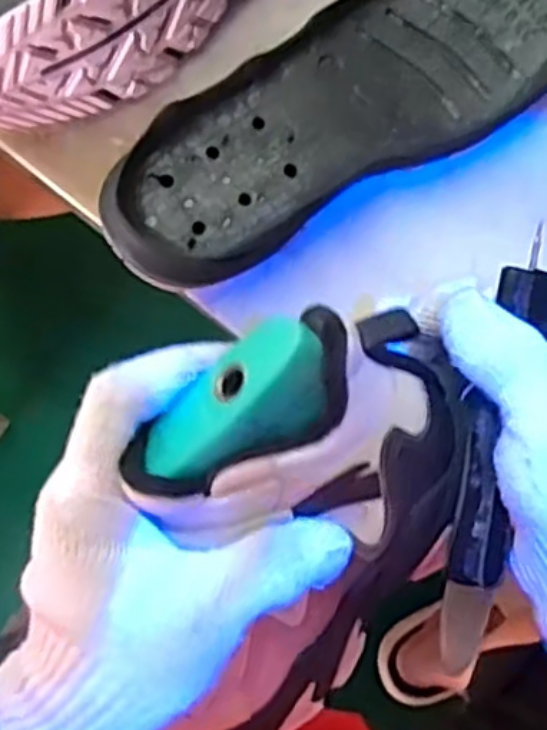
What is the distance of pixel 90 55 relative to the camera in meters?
0.41

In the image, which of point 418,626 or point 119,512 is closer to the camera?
point 119,512

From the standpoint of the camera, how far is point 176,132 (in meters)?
0.43

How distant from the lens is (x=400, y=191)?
452mm

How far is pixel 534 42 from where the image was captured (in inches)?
17.00

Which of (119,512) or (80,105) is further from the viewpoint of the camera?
(80,105)

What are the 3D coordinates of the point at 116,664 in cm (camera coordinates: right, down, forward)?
(-5.5, 10.5, 33.0)

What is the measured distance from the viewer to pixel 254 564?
0.34m

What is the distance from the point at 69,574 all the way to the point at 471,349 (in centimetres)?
17.3

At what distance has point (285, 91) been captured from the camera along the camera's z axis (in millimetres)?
437

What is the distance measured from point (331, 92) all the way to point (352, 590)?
239 millimetres

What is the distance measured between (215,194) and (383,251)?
0.301ft

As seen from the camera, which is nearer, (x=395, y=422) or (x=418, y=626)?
(x=395, y=422)

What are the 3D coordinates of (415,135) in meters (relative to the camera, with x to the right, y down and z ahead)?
(0.072, -0.116, 0.437)

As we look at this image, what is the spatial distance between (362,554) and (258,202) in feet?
0.56

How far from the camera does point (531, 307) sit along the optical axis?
0.35 metres

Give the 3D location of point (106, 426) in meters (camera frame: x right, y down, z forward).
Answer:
(-0.061, 0.022, 0.335)

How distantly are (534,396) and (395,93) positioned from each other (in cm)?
18.9

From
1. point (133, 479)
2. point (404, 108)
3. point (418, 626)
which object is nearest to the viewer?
point (133, 479)

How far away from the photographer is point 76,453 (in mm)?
340

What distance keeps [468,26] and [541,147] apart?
0.07m

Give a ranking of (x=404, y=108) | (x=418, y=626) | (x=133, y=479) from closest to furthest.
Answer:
(x=133, y=479), (x=404, y=108), (x=418, y=626)

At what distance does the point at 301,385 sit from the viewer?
335 millimetres
